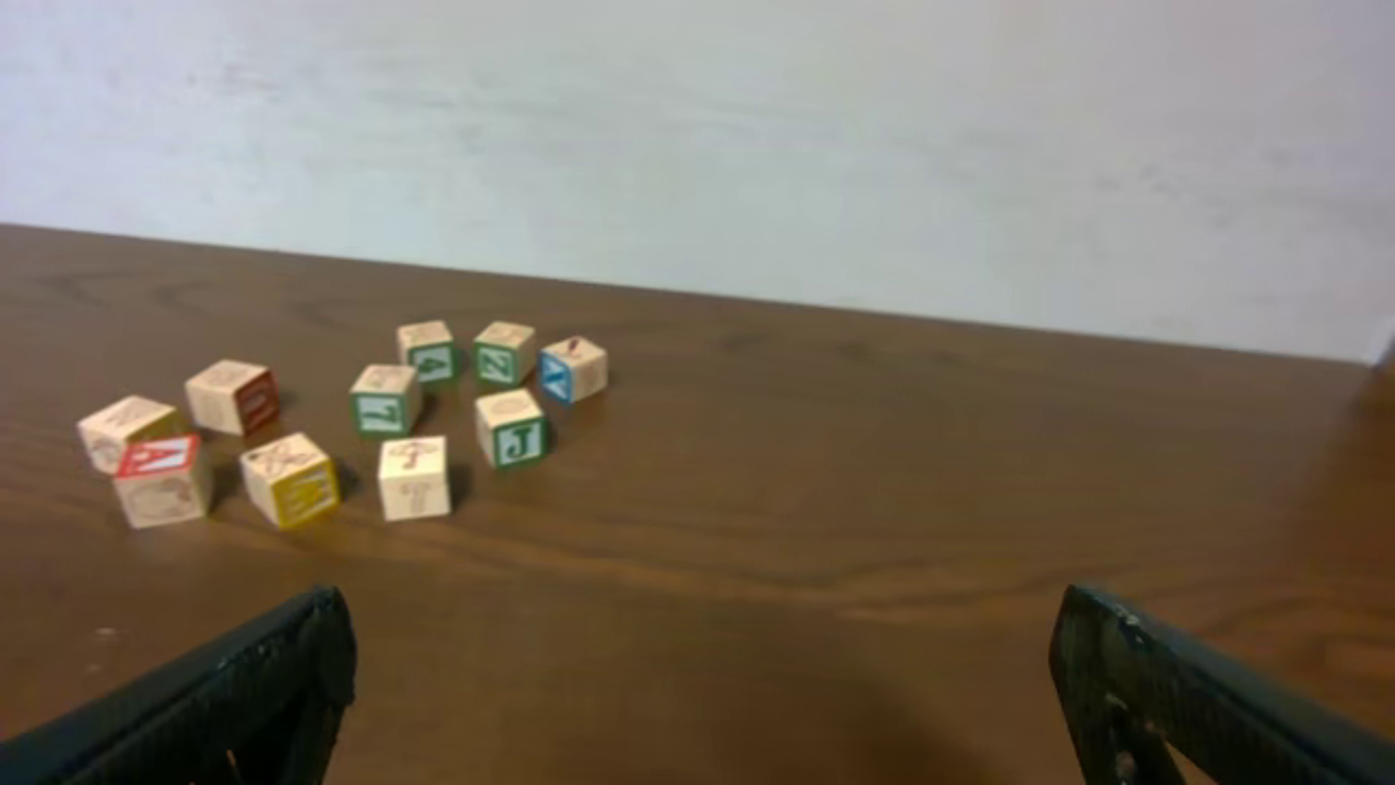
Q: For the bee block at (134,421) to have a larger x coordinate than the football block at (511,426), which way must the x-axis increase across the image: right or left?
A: left
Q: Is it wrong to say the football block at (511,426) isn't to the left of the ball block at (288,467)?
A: no
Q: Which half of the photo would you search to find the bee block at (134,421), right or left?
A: left
